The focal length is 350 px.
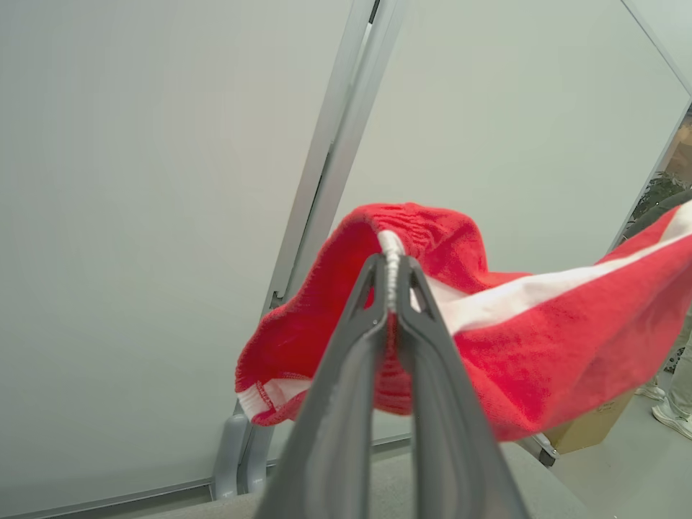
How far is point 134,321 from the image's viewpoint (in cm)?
49.7

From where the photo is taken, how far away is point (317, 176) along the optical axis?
0.53 m

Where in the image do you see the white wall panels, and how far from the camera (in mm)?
(99, 217), 425 mm

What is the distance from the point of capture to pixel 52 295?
43.8 centimetres

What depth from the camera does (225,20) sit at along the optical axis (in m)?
0.39

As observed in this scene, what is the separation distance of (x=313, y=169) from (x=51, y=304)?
1.210 feet

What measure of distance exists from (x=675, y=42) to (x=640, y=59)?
0.11m

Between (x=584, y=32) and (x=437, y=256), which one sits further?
(x=584, y=32)

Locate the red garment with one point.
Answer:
[553, 346]

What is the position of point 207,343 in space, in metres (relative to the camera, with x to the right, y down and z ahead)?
(-0.213, 0.130, 0.565)

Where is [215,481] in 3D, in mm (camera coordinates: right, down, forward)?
(-246, 420, 682)

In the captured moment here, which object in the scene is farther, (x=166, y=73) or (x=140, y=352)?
(x=140, y=352)

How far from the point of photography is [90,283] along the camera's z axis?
17.77 inches

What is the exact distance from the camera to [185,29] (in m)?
0.38

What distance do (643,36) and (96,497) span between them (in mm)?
1360

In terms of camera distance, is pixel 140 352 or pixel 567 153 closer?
pixel 140 352

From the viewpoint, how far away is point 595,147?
746 millimetres

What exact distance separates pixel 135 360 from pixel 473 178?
63.7cm

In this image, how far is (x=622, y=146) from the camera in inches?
31.00
